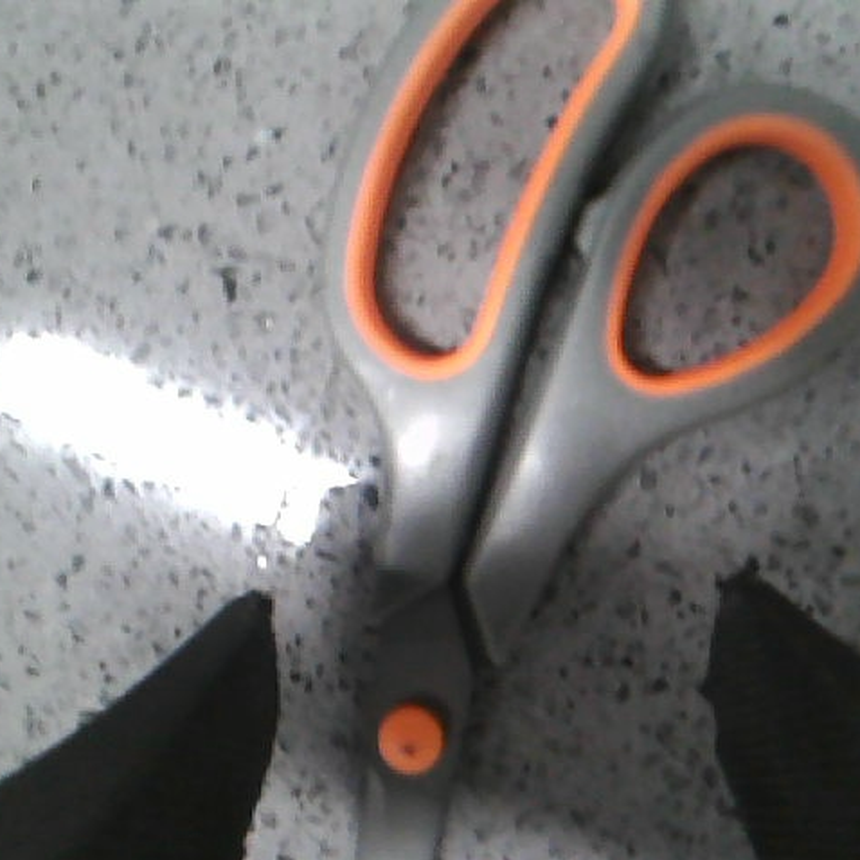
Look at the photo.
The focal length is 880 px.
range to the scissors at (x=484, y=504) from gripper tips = 1in
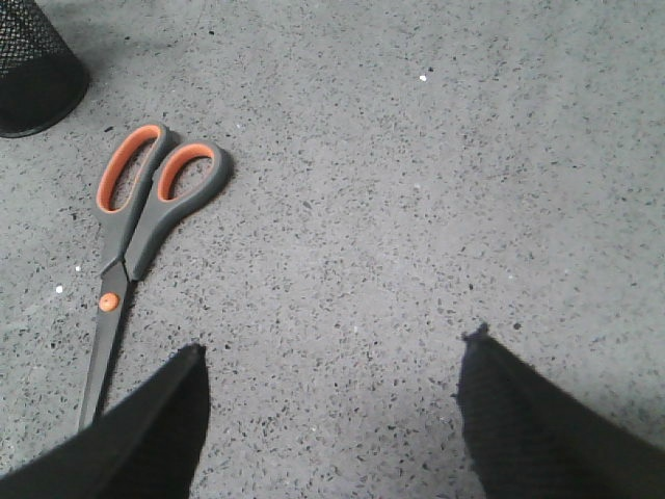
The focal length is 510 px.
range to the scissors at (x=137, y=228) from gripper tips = 8in
